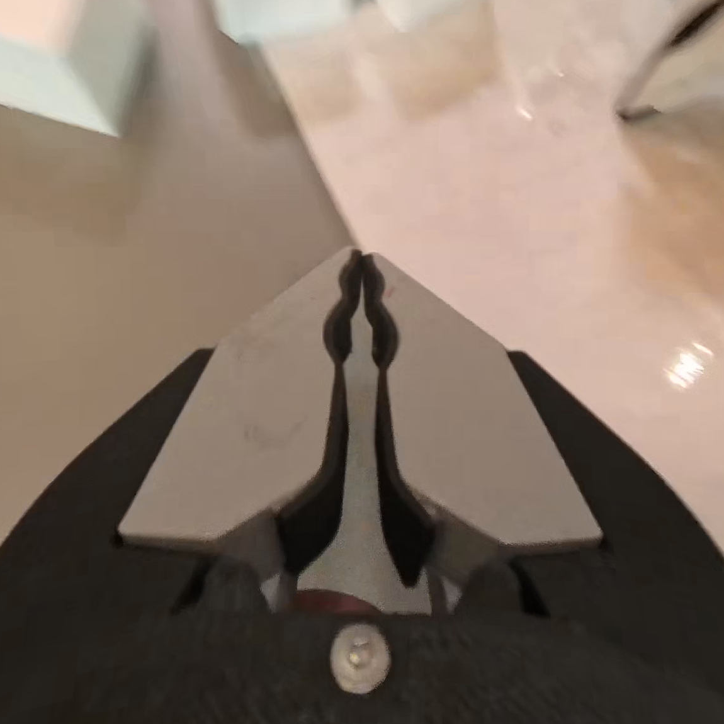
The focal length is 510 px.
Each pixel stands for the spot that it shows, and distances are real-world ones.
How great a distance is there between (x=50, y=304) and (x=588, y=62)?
9.37 inches

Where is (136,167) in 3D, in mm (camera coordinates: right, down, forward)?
(-82, -72, 178)

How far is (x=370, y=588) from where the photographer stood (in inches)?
7.54

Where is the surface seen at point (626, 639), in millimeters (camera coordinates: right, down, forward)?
(29, 29, 59)

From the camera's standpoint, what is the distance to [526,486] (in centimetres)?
7.3

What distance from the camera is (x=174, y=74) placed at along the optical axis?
17.9 centimetres

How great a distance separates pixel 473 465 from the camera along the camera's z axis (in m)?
0.076

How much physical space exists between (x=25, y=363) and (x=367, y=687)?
0.548 feet

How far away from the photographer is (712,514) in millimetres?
196

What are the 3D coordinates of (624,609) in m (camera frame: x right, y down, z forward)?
(0.030, 0.027, 0.061)

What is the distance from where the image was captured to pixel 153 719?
5.0 cm

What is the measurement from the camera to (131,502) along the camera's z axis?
0.234 feet

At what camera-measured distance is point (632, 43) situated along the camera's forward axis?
21.3 centimetres

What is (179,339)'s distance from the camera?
0.593ft
